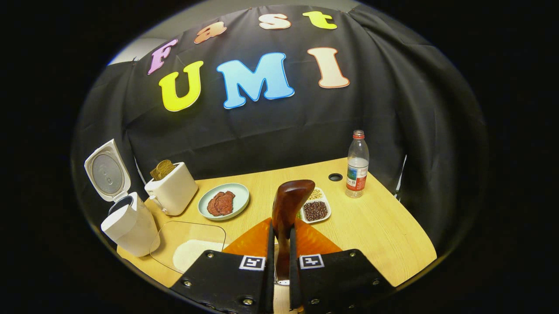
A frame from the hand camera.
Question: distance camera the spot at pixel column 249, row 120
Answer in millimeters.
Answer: 645

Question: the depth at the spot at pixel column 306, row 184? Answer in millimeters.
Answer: 95

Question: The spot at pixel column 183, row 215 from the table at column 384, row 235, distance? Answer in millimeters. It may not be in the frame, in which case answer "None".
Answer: 671

